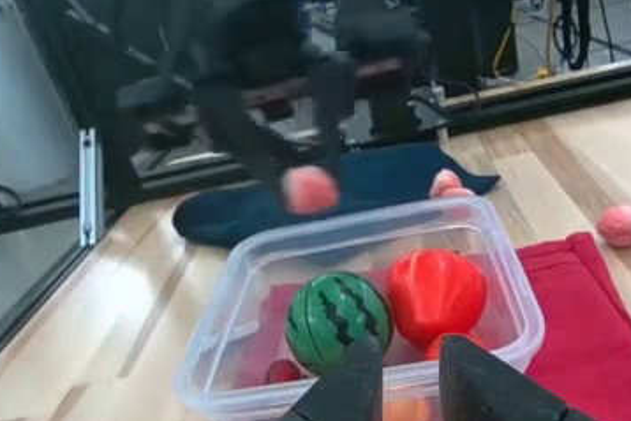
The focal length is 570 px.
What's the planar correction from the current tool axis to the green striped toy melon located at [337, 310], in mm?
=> Move 20 millimetres to the left and 80 millimetres down.
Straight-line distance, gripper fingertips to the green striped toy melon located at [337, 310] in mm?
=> It measures 202 millimetres.
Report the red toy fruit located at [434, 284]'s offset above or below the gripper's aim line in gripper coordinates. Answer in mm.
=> The up/down move of the end effector in its own frame that lines it up with the red toy fruit located at [434, 284] is 72 millimetres down.
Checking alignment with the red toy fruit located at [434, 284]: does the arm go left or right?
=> Right, as far as I can tell.
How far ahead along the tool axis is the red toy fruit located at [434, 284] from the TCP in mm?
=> Estimated 203 millimetres.
